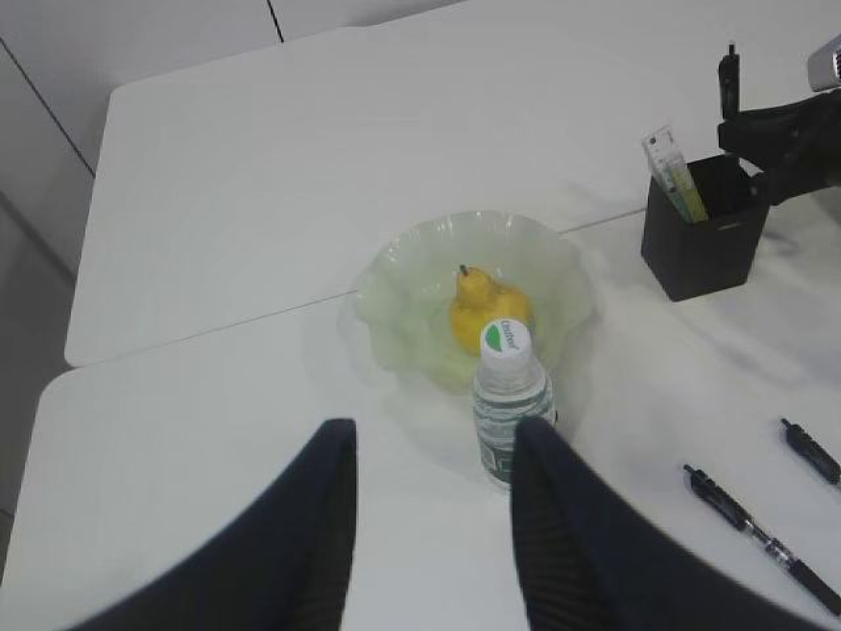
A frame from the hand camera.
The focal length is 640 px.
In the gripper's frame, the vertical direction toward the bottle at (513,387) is down.
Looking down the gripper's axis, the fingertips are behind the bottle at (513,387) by 0.26m.
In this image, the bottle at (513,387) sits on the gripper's right.
